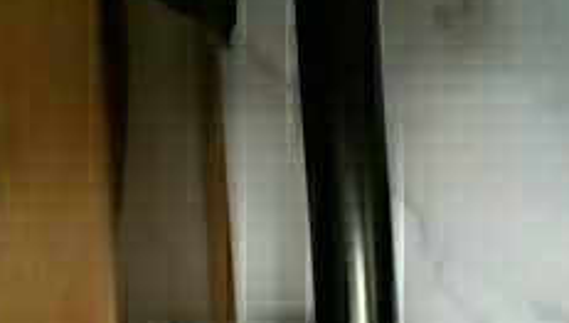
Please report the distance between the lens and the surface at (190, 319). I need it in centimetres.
21.6
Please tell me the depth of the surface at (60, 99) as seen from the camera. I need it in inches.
6.0
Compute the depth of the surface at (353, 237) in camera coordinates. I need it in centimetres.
18.9
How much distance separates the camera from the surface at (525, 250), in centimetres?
26.4
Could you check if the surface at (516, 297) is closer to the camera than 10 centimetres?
no
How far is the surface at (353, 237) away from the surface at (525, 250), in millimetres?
101
